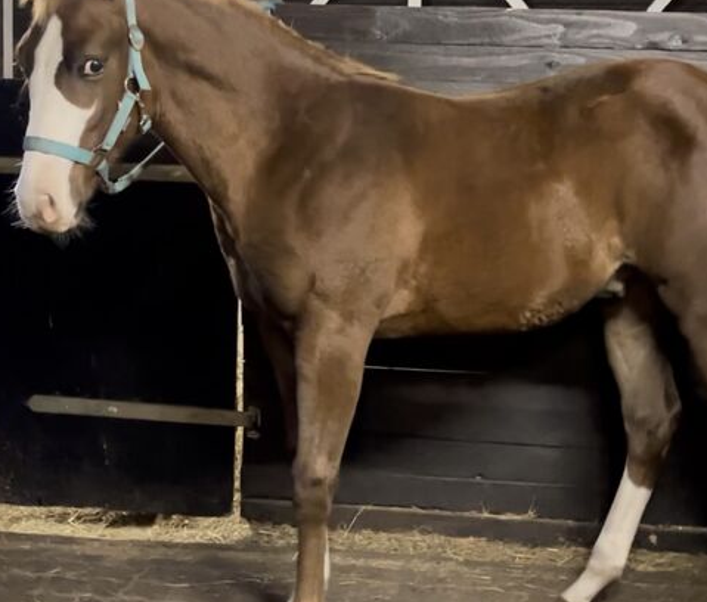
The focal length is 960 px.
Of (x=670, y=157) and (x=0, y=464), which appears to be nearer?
(x=670, y=157)

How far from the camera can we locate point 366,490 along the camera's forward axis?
2919 millimetres

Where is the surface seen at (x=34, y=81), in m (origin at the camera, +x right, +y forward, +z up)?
(-0.61, 1.86, 0.42)

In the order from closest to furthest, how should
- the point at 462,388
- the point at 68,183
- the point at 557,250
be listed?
1. the point at 68,183
2. the point at 557,250
3. the point at 462,388

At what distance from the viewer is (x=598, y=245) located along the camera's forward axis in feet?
7.28

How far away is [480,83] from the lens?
2.63 metres

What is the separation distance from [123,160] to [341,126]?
933 millimetres

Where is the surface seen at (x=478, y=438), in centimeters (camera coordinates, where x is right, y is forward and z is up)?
(37, 284, -41)

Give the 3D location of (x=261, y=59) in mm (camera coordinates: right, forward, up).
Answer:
(-199, 2081, 526)

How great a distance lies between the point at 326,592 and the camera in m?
2.53

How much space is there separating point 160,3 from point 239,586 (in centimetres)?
151

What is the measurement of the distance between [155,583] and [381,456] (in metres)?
0.73

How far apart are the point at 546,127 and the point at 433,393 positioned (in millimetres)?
938

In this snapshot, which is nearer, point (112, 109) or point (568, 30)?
point (112, 109)

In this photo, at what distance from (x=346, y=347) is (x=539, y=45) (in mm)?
1113

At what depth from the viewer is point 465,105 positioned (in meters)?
2.23

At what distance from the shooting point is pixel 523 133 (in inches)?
86.7

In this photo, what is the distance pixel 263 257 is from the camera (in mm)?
2049

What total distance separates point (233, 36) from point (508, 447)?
1.46 m

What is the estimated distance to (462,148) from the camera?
85.2 inches

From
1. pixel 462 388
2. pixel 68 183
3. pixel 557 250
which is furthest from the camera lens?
pixel 462 388

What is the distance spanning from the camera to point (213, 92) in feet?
6.67
